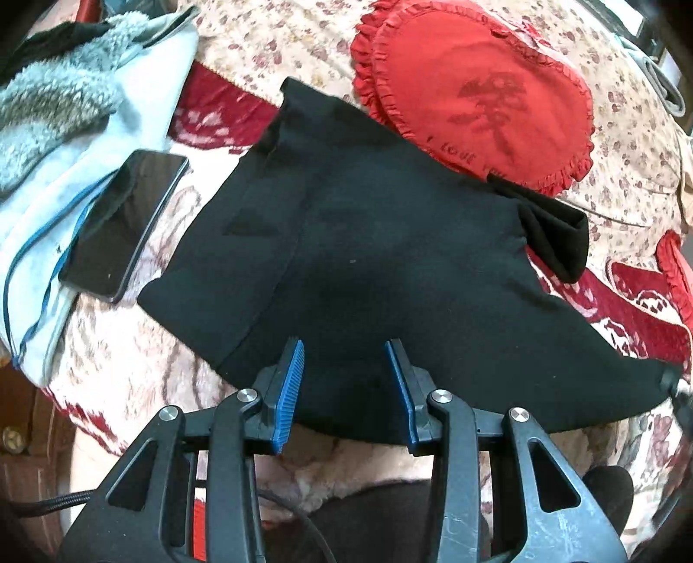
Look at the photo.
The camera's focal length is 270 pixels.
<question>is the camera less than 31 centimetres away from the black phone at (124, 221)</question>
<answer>Yes.</answer>
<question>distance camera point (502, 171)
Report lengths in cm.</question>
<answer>Point (502, 171) sits about 32.4 centimetres away.</answer>
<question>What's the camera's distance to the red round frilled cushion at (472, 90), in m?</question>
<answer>Around 0.251 metres.</answer>
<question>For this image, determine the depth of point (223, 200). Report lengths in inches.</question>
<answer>6.8 inches or so.</answer>
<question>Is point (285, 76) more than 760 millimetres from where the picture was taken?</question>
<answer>No.</answer>
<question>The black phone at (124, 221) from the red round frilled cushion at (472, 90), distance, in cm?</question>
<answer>I get 41.5 centimetres.</answer>
